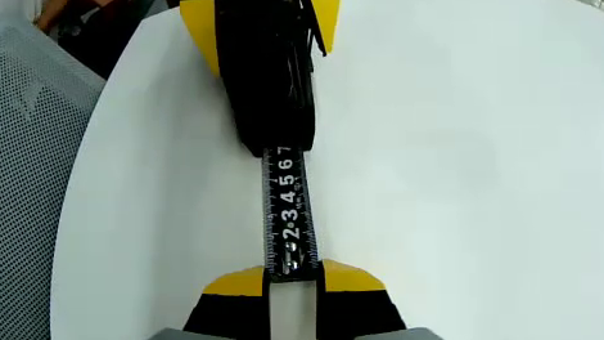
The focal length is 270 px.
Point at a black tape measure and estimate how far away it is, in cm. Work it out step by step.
Position in the image: (291, 251)
Opposite edges: (265, 215), (310, 213)
Size in pixels = sqrt((310 - 265)**2 + (215 - 213)**2) = 45 px
Real size ~ 2.2 cm
Depth = focal length * real size / size in pixels = 270 * 2.2 / 45 = 13.2 cm
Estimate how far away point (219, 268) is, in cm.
13.0
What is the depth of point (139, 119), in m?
0.201
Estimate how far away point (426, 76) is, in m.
0.185
